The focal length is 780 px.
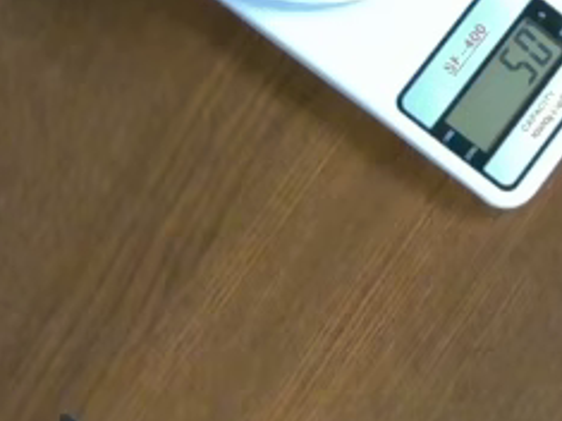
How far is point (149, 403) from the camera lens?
0.32 metres

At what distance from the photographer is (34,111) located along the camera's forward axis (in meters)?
0.35

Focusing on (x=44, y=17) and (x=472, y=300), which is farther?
(x=44, y=17)

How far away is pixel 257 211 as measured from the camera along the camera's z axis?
0.32 m

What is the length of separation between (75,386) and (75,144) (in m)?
0.10

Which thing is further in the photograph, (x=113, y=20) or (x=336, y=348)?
(x=113, y=20)

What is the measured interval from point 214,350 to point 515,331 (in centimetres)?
11.7

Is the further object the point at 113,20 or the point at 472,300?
the point at 113,20

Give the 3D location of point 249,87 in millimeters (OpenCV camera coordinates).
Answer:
(-11, -50, 326)

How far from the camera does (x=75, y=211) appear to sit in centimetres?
33.6

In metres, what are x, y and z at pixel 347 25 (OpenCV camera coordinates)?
(0.026, -0.070, 0.294)

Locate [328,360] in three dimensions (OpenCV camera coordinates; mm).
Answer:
(19, 58, 304)

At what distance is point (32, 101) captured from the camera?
347mm

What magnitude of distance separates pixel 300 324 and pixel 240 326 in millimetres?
23

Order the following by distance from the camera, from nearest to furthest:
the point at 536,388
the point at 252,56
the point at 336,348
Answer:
the point at 536,388 < the point at 336,348 < the point at 252,56

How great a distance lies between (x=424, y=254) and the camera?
300 mm

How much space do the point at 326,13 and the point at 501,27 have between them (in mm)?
66

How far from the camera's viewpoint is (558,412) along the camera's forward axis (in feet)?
0.92

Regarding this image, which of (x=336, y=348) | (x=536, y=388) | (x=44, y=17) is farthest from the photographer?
(x=44, y=17)

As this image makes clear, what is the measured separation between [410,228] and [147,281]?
0.10 metres

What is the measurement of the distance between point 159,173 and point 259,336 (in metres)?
0.08

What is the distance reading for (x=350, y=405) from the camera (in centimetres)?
30.0

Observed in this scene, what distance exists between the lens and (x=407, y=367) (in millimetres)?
296
